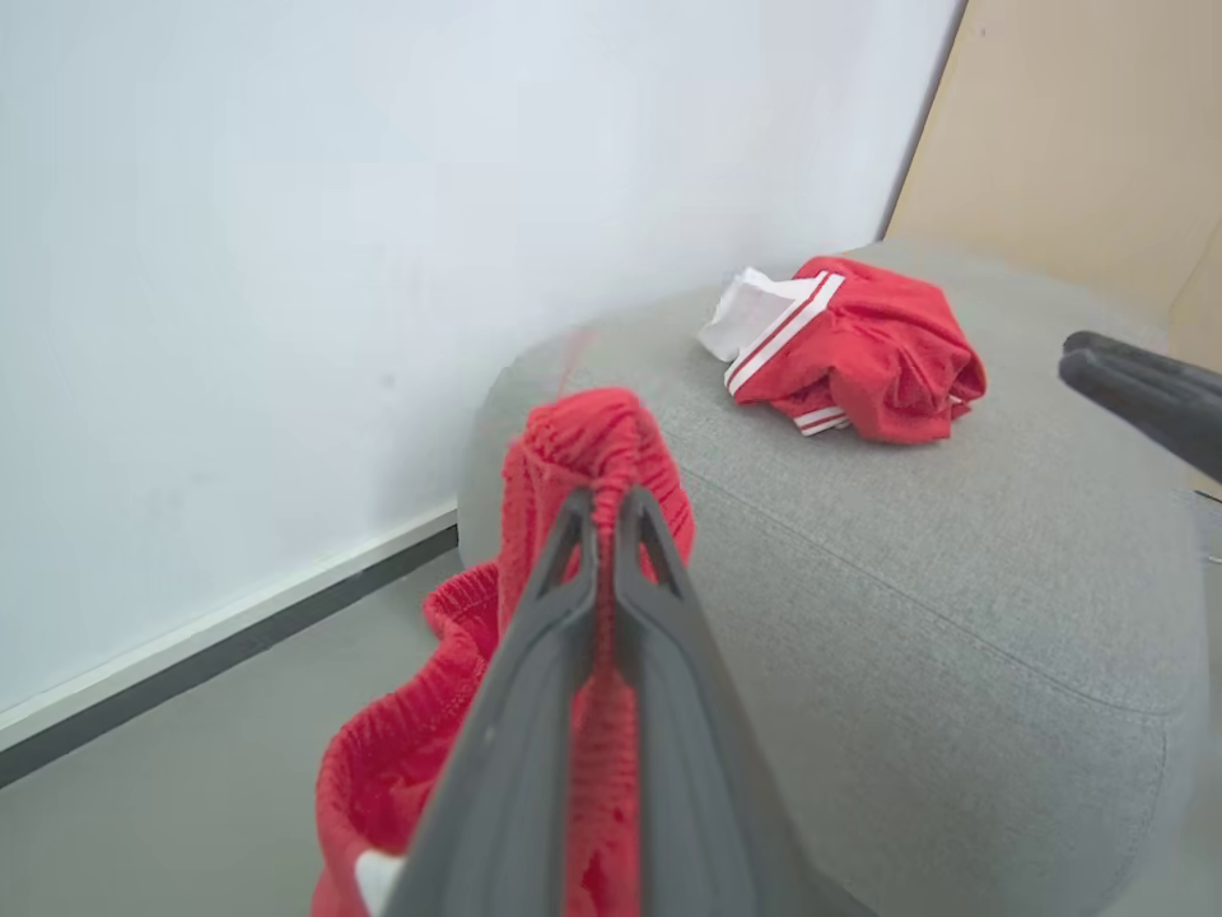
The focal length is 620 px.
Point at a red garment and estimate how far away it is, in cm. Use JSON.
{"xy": [867, 361], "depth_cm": 38.7}
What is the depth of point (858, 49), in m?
0.933
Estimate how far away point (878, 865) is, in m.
0.385
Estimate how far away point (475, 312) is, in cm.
62.2
